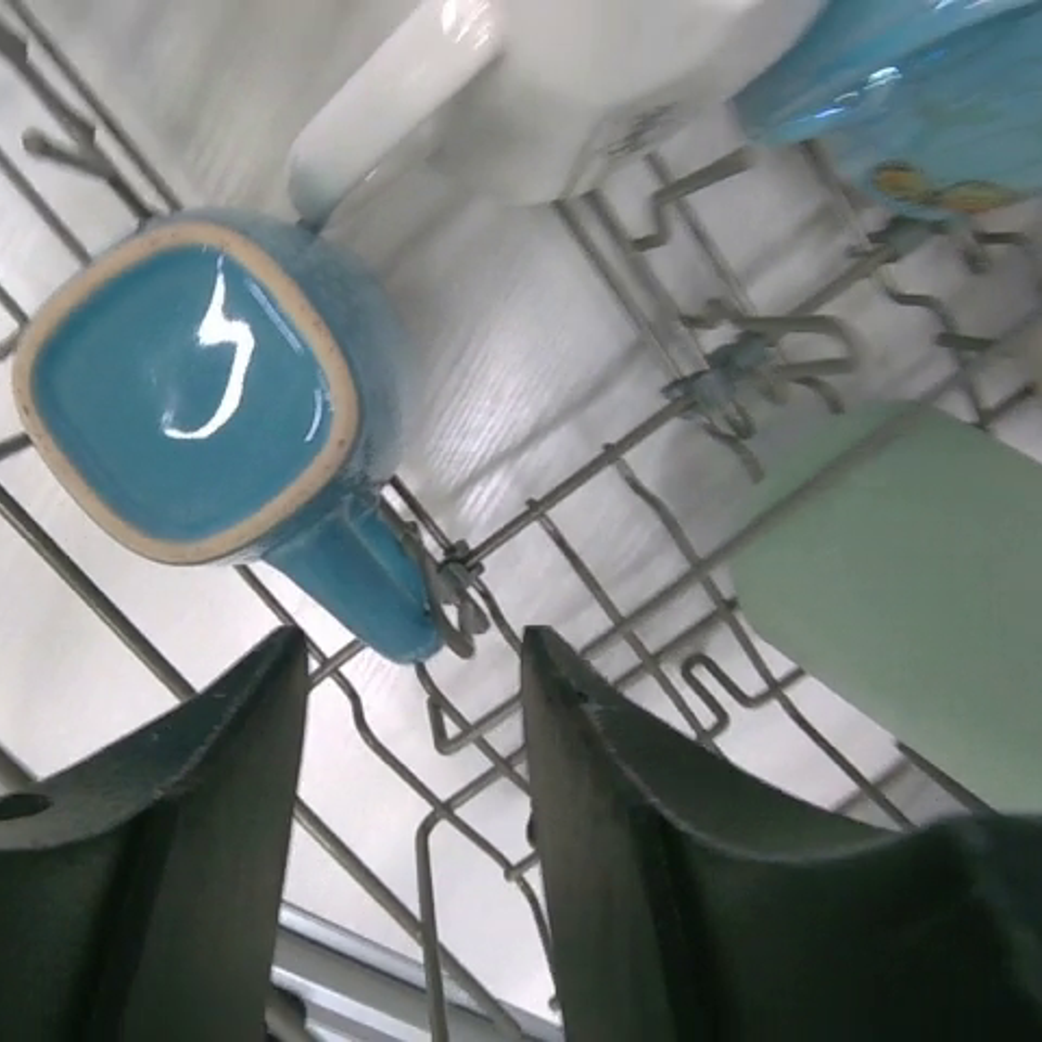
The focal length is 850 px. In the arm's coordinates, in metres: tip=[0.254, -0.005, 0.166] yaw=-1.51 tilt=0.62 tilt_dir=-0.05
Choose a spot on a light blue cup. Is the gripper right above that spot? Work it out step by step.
Light blue cup: at (213, 378)
Going straight down, the gripper lands at: (402, 587)
Gap right in the image: about -0.033 m
Gap up in the image: about 0.045 m
Image right, in the arm's axes = (cos(yaw), sin(yaw)) = (cos(-1.51), sin(-1.51)) = (0.061, -0.998)
Image up, in the arm's axes = (-sin(yaw), cos(yaw)) = (0.998, 0.061)
Move = gap right * image right + gap up * image up = -0.033 * (0.061, -0.998) + 0.045 * (0.998, 0.061) = (0.043, 0.036) m
Goal = tip + move = (0.254, -0.005) + (0.043, 0.036) = (0.297, 0.031) m
Length of the move = sqrt(0.043^2 + 0.036^2) = 0.056 m
Lined up (within 0.02 m)? 0.056 >= 0.02, so no
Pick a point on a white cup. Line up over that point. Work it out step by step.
White cup: at (543, 92)
Going straight down, the gripper lands at: (402, 587)
Gap right in the image: about 0.025 m
Gap up in the image: about 0.096 m
Image right, in the arm's axes = (cos(yaw), sin(yaw)) = (cos(-1.51), sin(-1.51)) = (0.061, -0.998)
Image up, in the arm's axes = (-sin(yaw), cos(yaw)) = (0.998, 0.061)
Move = gap right * image right + gap up * image up = 0.025 * (0.061, -0.998) + 0.096 * (0.998, 0.061) = (0.097, -0.019) m
Goal = tip + move = (0.254, -0.005) + (0.097, -0.019) = (0.351, -0.024) m
Length of the move = sqrt(0.097^2 + (-0.019)^2) = 0.099 m
Lined up already (within 0.02 m)? 0.099 >= 0.02, so no
